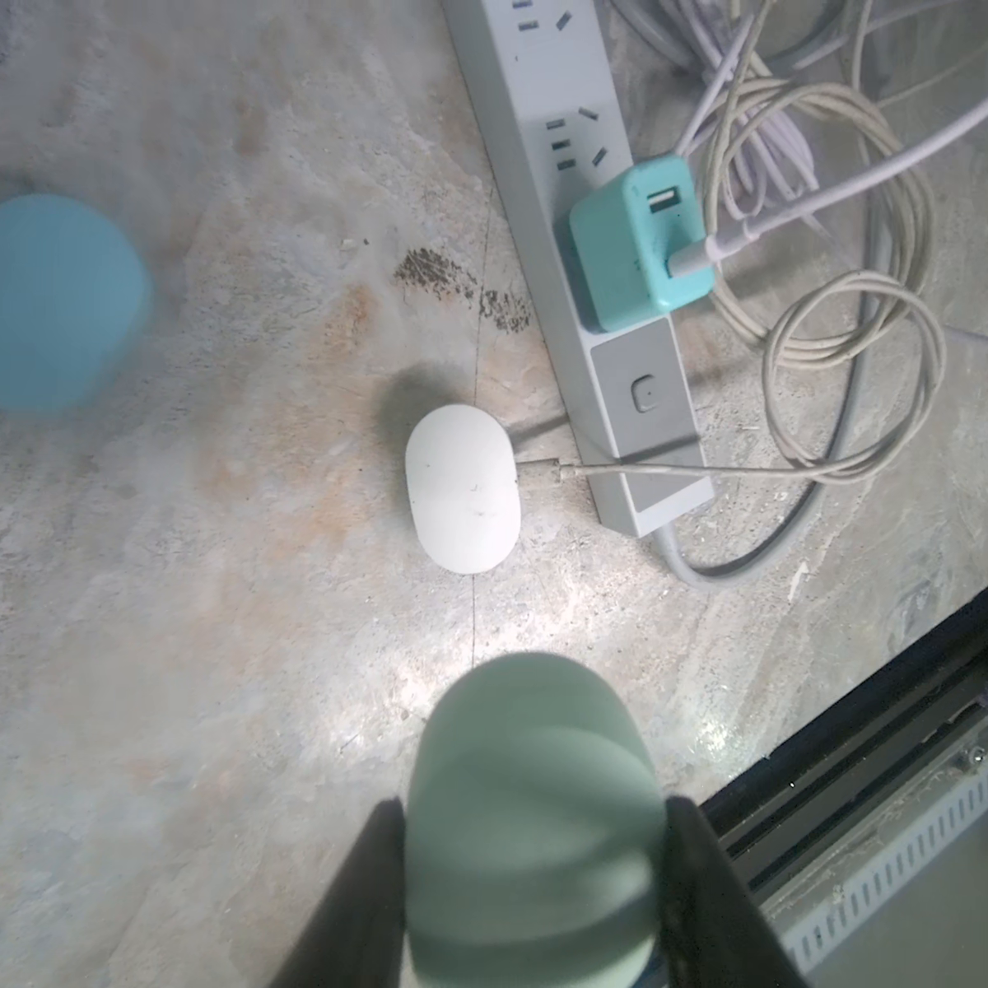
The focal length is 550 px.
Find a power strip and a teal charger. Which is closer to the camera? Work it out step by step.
Power strip: at (528, 46), depth ≈ 19.2 cm
Teal charger: at (638, 217), depth ≈ 16.5 cm
Depths: 16.5 < 19.2
Closer: teal charger
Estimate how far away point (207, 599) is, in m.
0.20
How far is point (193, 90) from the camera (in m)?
0.18
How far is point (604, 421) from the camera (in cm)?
22.1
